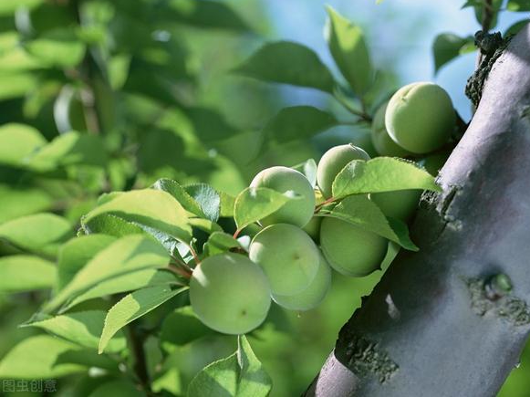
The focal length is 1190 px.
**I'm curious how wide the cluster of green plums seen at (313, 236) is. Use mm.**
65 mm.

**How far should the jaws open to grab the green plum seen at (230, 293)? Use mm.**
33 mm.

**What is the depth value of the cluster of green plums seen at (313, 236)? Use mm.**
570 mm.

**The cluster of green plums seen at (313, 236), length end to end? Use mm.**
148 mm.

